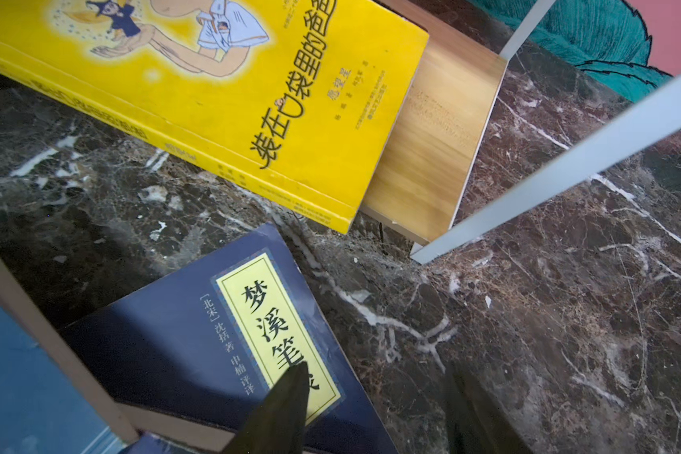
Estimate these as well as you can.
Would 200 mm of travel straight ahead put the fingertips further forward than the yellow cover @ (257, 75)?
[A] No
[B] Yes
B
Considering only horizontal position, should the blue book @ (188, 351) be moved right or left to be centred in the frame?
[A] left
[B] right
B
would moving the yellow cover @ (257, 75) left put more distance between it and the gripper?
[A] No
[B] Yes
B
Should the yellow cover @ (257, 75) go down or up in the frame in order to reach the blue book?
[A] down
[B] up
A
